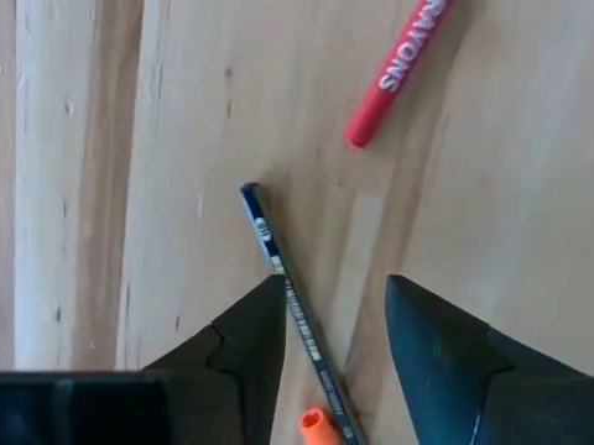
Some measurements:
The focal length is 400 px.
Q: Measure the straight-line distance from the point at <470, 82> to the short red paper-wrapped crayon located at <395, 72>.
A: 25 mm.
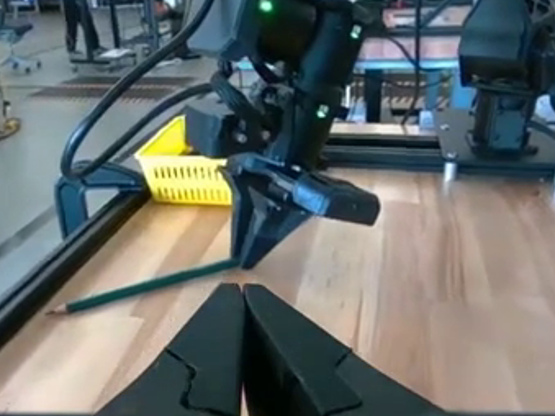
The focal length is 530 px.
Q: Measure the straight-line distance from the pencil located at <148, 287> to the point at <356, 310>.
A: 158 mm.
